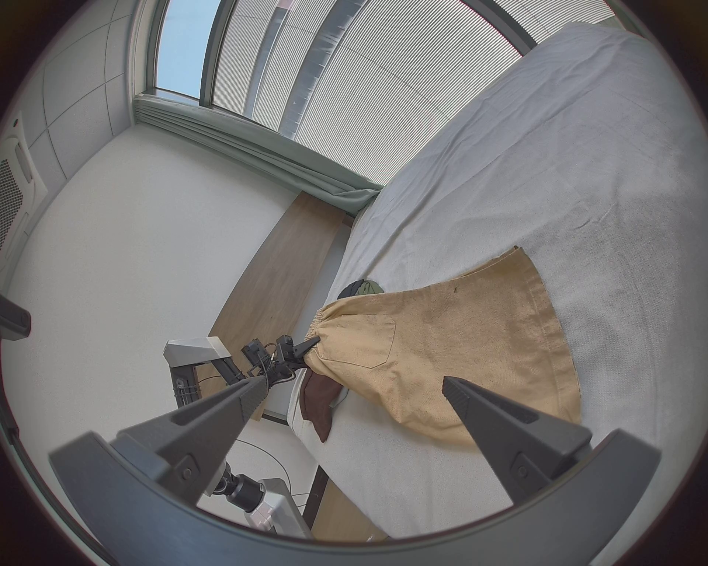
Q: Guess how far the spot at pixel (344, 199) is from the lens. I need it in centimetres.
A: 126.5
Q: Looking at this photo, what's the depth of the spot at pixel (337, 435)? I need it in centimetres.
A: 40.8
Q: Need depth of the spot at pixel (289, 142) from the camera. I need it in centimetres.
A: 104.6
Q: The spot at pixel (276, 320) or the spot at pixel (431, 327): which one is farther away from the camera?
A: spot at pixel (276, 320)
Q: Roughly how much farther back than the spot at pixel (500, 226) is the spot at pixel (422, 235)? I need it in centimetres.
A: 23.2
